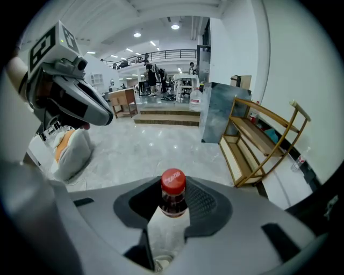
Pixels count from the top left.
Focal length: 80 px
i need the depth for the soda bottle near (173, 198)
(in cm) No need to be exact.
10 centimeters

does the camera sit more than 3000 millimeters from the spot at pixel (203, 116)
No

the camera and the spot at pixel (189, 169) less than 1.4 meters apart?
Yes

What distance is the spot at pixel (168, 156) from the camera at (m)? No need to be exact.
0.98 meters

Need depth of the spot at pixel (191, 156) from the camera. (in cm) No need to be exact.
97 centimeters

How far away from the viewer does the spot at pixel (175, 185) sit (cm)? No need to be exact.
9 centimeters

